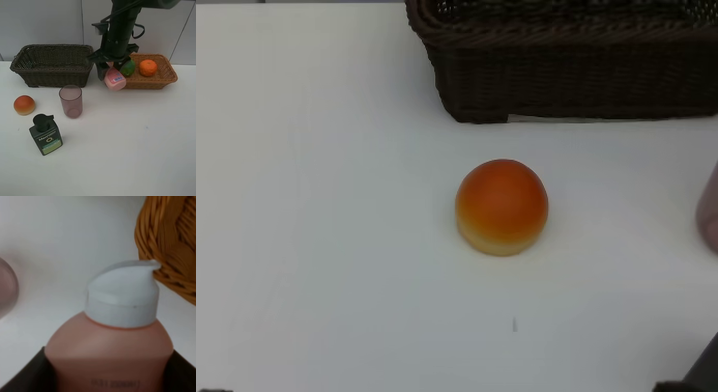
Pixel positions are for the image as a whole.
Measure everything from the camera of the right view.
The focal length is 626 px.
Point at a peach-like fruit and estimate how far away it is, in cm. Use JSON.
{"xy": [502, 206], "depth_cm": 42.3}
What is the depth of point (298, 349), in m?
0.41
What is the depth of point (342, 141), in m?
0.52
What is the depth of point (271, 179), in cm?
49.2
